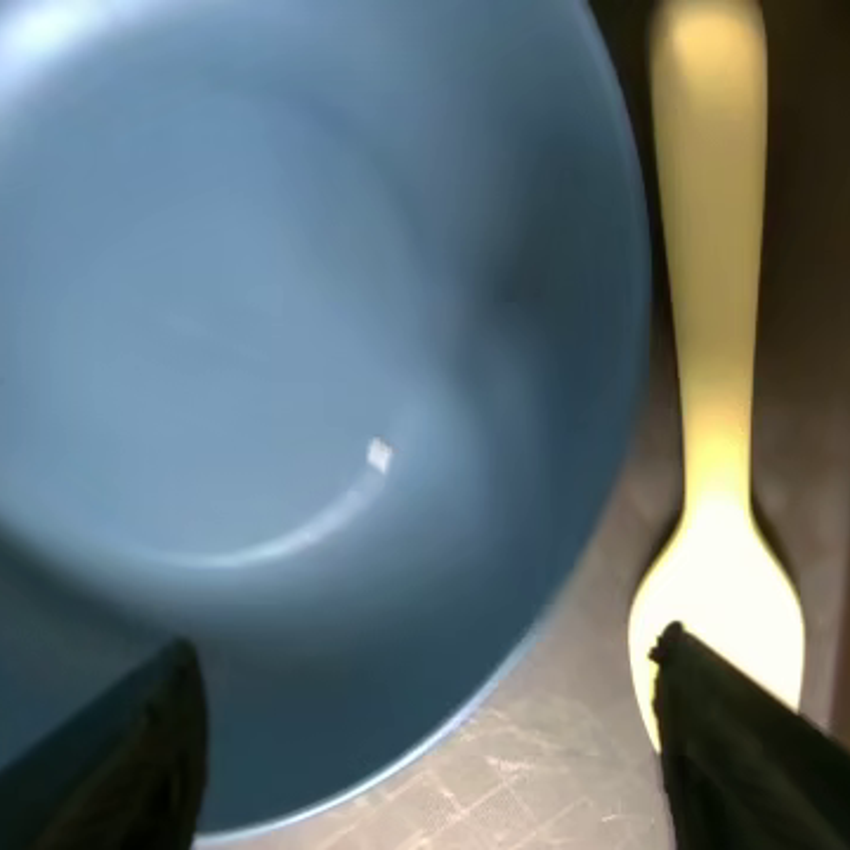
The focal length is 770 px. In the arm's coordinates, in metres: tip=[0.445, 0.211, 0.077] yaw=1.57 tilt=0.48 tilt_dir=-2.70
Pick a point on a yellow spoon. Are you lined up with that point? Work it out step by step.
Yellow spoon: pixel (718, 589)
Going straight down, the gripper lands at: (470, 613)
Error right in the picture ≈ 0.047 m
Error up in the picture ≈ 0.002 m
Picture right, in the arm's axes = (cos(yaw), sin(yaw)) = (cos(1.57), sin(1.57)) = (0.001, 1.000)
Picture up, in the arm's axes = (-sin(yaw), cos(yaw)) = (-1.000, 0.001)
Move = error right * picture right + error up * picture up = 0.047 * (0.001, 1.000) + 0.002 * (-1.000, 0.001) = (-0.002, 0.047) m
Target = tip + move = (0.445, 0.211) + (-0.002, 0.047) = (0.443, 0.258) m
Length of the move = sqrt((-0.002)^2 + 0.047^2) = 0.047 m
Lined up (within 0.02 m)? 0.047 >= 0.02, so no
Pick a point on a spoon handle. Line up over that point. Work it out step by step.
Spoon handle: pixel (718, 329)
Going straight down, the gripper lands at: (470, 613)
Error right in the picture ≈ 0.046 m
Error up in the picture ≈ 0.054 m
Picture right, in the arm's axes = (cos(yaw), sin(yaw)) = (cos(1.57), sin(1.57)) = (0.001, 1.000)
Picture up, in the arm's axes = (-sin(yaw), cos(yaw)) = (-1.000, 0.001)
Move = error right * picture right + error up * picture up = 0.046 * (0.001, 1.000) + 0.054 * (-1.000, 0.001) = (-0.054, 0.046) m
Target = tip + move = (0.445, 0.211) + (-0.054, 0.046) = (0.391, 0.257) m
Length of the move = sqrt((-0.054)^2 + 0.046^2) = 0.071 m
Lined up before moving (within 0.02 m)? 0.071 >= 0.02, so no
